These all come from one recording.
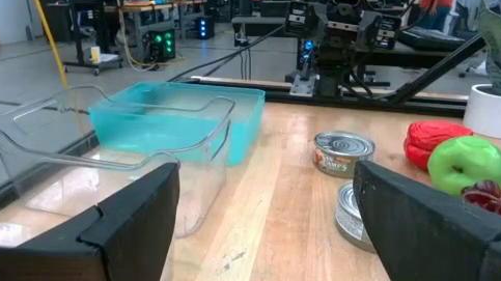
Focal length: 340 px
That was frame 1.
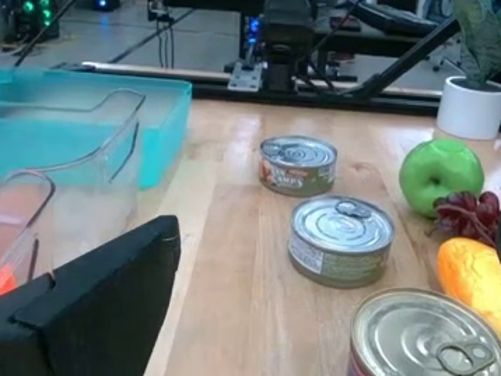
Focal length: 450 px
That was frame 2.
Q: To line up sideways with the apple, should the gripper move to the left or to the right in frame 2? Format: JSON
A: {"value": "right"}
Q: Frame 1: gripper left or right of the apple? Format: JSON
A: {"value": "left"}
